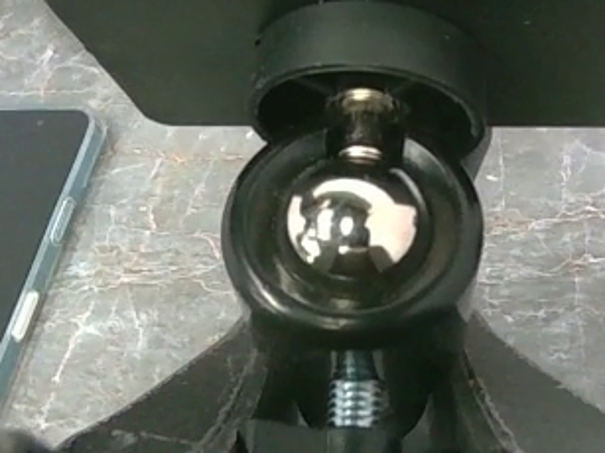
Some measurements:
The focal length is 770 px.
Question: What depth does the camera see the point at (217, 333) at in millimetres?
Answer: 285

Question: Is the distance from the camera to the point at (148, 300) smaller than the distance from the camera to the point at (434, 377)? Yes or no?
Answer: no

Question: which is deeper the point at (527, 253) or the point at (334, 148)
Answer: point at (527, 253)

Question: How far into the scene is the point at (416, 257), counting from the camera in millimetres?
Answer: 81

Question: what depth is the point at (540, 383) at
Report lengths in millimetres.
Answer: 92

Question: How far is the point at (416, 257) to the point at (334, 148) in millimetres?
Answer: 15

